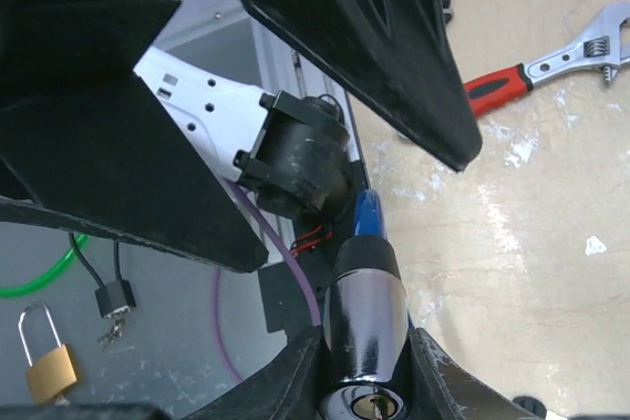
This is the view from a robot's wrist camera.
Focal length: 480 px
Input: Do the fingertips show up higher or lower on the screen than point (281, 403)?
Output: higher
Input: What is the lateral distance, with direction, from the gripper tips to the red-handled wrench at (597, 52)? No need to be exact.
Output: right 21cm
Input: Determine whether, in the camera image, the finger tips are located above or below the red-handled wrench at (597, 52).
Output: below
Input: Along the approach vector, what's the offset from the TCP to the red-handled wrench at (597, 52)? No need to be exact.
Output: about 36cm
